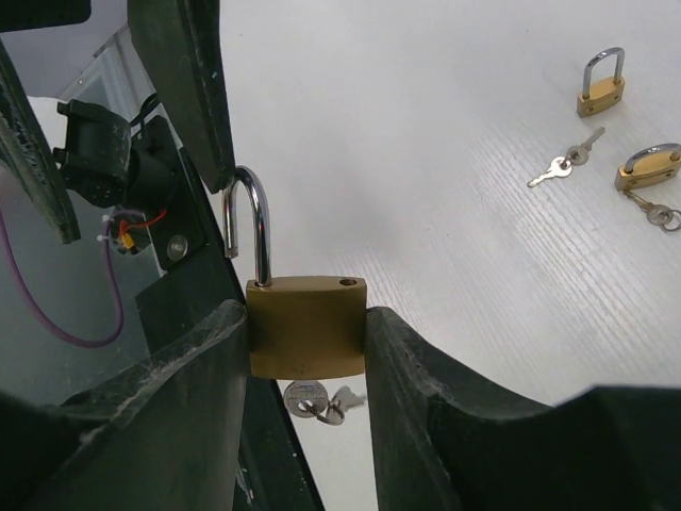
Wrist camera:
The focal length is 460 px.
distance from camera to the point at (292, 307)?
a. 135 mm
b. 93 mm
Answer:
a. 135 mm
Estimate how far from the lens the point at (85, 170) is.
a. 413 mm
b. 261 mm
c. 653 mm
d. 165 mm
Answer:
a. 413 mm
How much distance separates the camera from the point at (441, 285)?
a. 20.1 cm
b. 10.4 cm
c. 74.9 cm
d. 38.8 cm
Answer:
d. 38.8 cm
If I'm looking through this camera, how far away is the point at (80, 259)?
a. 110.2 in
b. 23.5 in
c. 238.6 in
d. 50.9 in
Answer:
b. 23.5 in
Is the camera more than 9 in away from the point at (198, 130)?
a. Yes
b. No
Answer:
b. No
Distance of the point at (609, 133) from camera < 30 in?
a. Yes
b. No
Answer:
a. Yes
